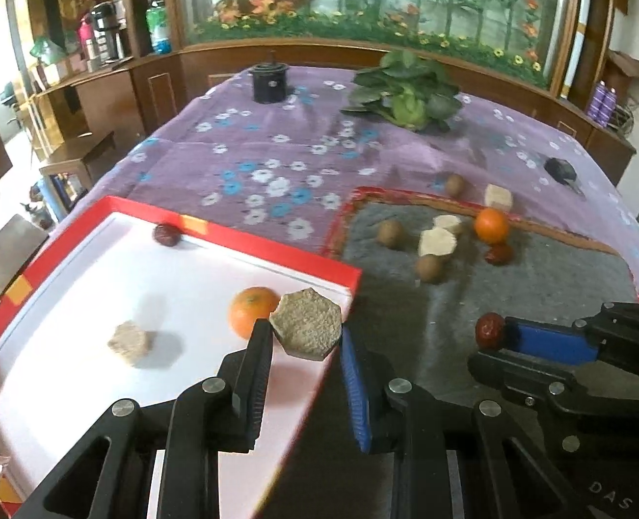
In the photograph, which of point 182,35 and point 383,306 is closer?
point 383,306

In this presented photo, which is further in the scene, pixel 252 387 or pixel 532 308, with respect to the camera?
pixel 532 308

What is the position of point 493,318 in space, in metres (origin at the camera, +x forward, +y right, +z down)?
(0.126, 0.084, 0.028)

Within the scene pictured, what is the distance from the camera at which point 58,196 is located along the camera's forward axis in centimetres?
109.6

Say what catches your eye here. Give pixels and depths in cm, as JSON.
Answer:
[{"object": "purple flowered cloth", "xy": [372, 159], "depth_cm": 34.4}, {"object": "table", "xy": [259, 154], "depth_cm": 34.6}]

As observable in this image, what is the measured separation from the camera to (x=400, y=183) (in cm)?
30.9

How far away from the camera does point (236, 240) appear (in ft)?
0.72

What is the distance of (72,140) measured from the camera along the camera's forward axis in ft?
3.54

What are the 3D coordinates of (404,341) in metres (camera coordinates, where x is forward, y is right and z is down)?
(0.192, 0.057, 0.054)

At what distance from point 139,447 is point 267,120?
1.452 ft

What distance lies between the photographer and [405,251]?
0.24 meters

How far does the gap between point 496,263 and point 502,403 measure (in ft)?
0.41

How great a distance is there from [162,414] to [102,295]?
0.19 m

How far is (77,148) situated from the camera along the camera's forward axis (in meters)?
1.00

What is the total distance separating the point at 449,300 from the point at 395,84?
32.1 centimetres

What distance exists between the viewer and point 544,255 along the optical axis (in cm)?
25.1

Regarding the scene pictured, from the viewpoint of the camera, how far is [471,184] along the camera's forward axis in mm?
303

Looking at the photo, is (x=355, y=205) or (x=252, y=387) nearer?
(x=252, y=387)
